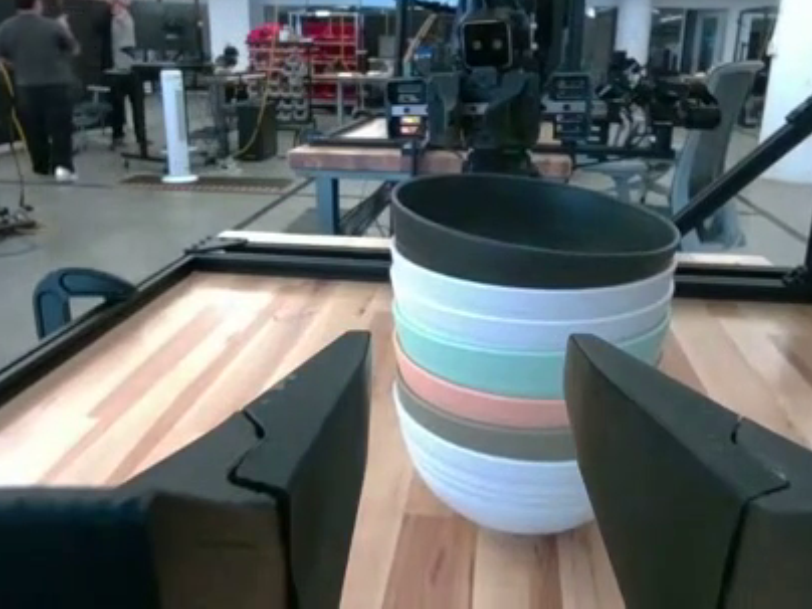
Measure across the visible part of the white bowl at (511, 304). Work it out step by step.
Actual size ~ 13.2 cm
Edges: (390, 279), (662, 299)
Size in pixels = sqrt((662 - 390)**2 + (299 - 279)**2) = 273 px
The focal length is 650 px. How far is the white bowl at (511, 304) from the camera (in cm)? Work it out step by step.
Depth = focal length * actual size / size in pixels = 650 * 13.2 / 273 = 31.4 cm
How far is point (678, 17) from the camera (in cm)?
481.3
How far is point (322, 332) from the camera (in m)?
0.636
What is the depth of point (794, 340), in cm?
64.0
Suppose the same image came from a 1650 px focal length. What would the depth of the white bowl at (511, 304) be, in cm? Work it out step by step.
Depth = focal length * actual size / size in pixels = 1650 * 13.2 / 273 = 79.8 cm
